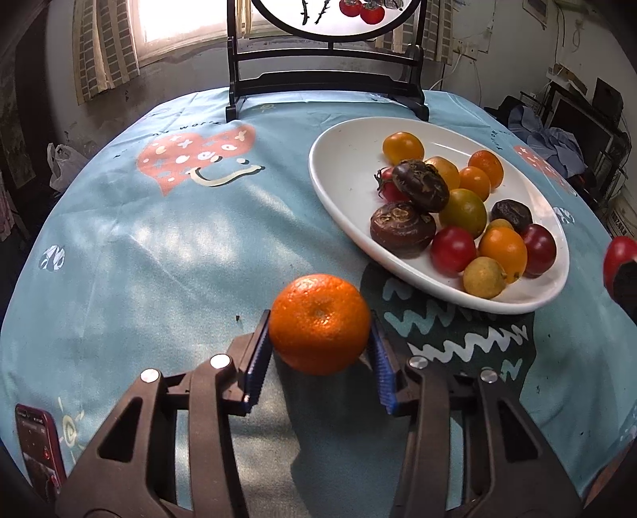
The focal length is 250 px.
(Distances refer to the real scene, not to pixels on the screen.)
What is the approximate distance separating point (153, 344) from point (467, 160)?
352 millimetres

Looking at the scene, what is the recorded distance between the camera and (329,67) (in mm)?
813

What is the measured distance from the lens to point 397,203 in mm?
158

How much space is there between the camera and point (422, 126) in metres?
0.257

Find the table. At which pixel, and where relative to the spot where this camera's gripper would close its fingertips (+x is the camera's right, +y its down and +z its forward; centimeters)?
[159, 246], offset (-12.0, -3.9, 2.6)

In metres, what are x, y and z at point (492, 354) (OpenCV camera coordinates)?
(0.109, 0.063, 0.115)

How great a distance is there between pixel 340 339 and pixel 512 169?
0.960ft

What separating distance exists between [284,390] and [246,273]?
7.5cm

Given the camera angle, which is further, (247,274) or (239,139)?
(239,139)

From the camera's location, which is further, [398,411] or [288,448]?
[288,448]

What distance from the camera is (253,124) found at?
0.290m

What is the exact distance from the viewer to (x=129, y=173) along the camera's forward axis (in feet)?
0.696

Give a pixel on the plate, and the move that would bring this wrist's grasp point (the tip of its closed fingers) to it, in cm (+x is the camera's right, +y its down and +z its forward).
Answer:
(342, 175), offset (2.1, -10.2, 7.3)

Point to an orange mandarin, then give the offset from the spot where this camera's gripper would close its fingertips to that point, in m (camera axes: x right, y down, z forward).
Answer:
(319, 323), offset (0.001, -0.008, -0.040)

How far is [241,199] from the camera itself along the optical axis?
0.629 feet

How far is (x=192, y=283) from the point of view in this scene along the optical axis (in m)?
0.141

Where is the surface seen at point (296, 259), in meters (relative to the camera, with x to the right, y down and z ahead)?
(-0.014, 0.005, 0.158)

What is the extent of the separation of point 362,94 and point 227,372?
56.3cm

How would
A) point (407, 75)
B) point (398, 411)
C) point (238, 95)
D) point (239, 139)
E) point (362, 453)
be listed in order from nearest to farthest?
point (398, 411)
point (362, 453)
point (239, 139)
point (238, 95)
point (407, 75)

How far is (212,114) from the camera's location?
34.6 centimetres

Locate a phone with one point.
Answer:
(39, 450)
